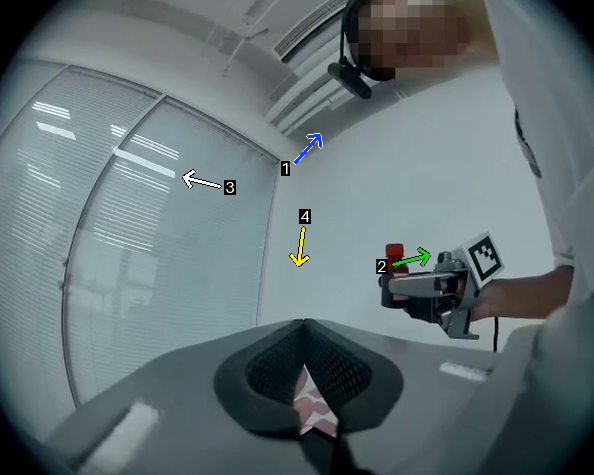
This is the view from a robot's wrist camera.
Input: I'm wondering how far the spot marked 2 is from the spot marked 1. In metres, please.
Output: 1.678 m
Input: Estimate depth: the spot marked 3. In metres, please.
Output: 0.800 m
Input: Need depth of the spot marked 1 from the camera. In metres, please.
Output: 1.617 m
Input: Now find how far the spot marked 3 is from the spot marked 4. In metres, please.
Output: 0.994 m
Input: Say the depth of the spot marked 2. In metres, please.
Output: 0.603 m
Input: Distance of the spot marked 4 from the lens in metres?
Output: 1.215 m
